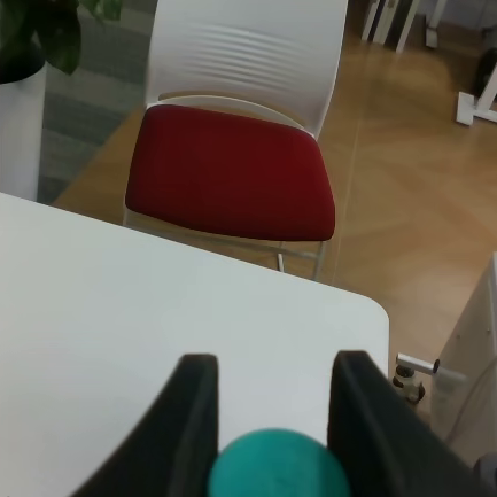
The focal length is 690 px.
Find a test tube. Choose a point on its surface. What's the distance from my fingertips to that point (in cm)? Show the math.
Where the fingertips would meet: pixel (275, 403), depth ≈ 12.4 cm
Test tube: pixel (278, 474), depth ≈ 10.2 cm
Forward = object depth - fingertip depth = 10.2 - 12.4 = -2.2 cm
Right of the fingertips ≈ 0.0 cm
Down from the fingertips ≈ 0.5 cm
Total distance = sqrt(forward^2 + right^2 + down^2) = sqrt((-2.2)^2 + 0.0^2 + 0.5^2) = 2.3 cm
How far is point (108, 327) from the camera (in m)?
0.55
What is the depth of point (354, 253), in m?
1.97
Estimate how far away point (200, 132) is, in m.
1.36
